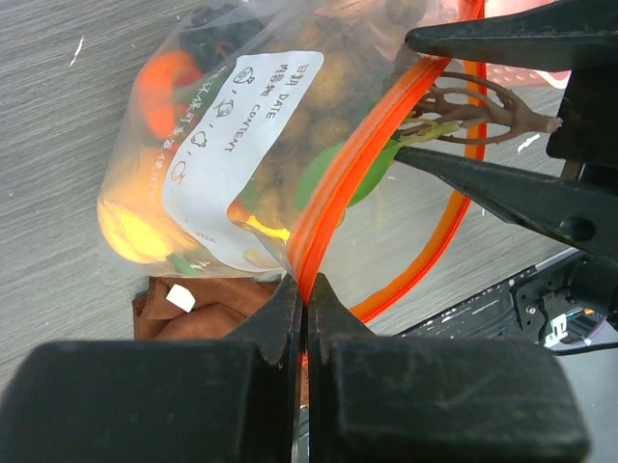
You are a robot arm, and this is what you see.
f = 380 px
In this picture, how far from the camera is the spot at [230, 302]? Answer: 35.8 cm
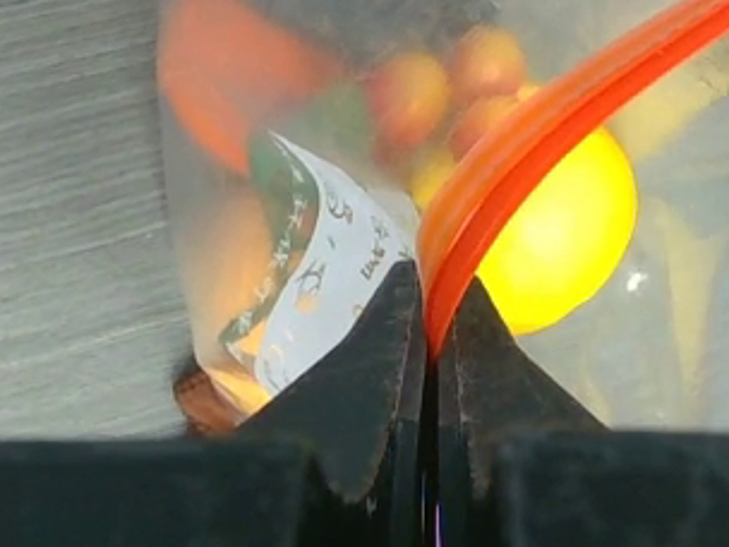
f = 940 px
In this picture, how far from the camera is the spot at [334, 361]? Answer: 10.6 cm
